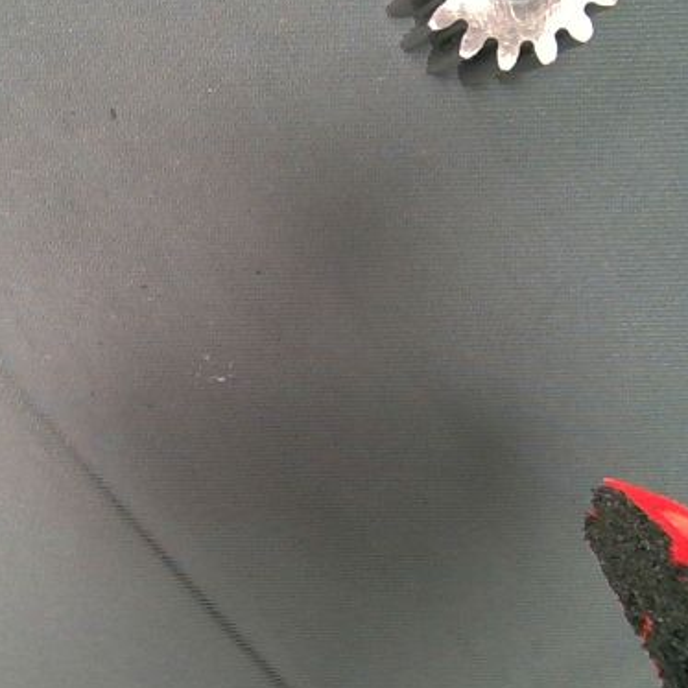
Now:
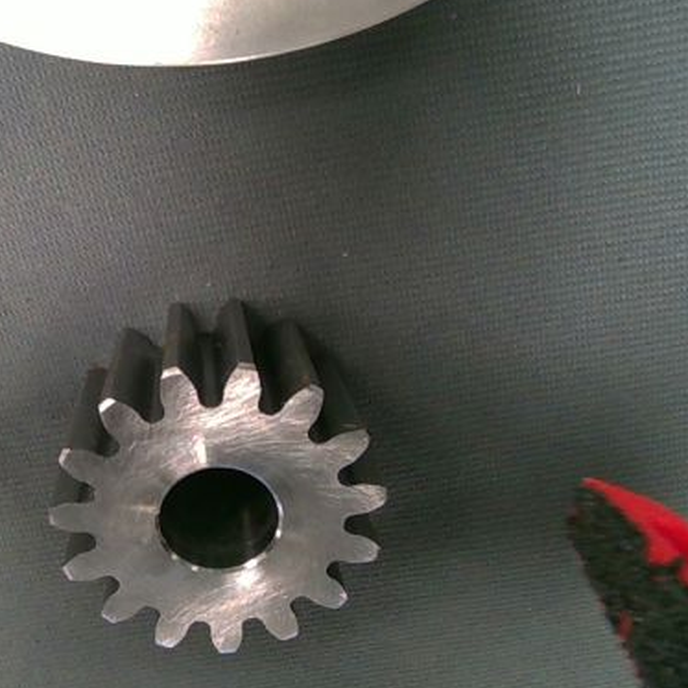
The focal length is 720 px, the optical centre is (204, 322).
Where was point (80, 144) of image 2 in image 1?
out of view
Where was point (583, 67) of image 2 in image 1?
out of view
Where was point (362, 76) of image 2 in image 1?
out of view
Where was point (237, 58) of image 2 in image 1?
out of view
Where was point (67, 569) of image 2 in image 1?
out of view
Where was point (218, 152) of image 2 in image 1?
out of view
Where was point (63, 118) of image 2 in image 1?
out of view
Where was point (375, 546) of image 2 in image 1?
out of view
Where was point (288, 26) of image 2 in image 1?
out of view
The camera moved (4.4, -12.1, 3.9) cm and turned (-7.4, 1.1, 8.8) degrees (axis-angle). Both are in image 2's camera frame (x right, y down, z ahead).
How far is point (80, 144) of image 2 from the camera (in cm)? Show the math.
Same point in image 1: out of view, so can't triangulate
Depth by eye ≈ 9.7 cm
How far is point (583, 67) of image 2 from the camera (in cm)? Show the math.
Same point in image 1: out of view, so can't triangulate
Depth by eye ≈ 9.5 cm
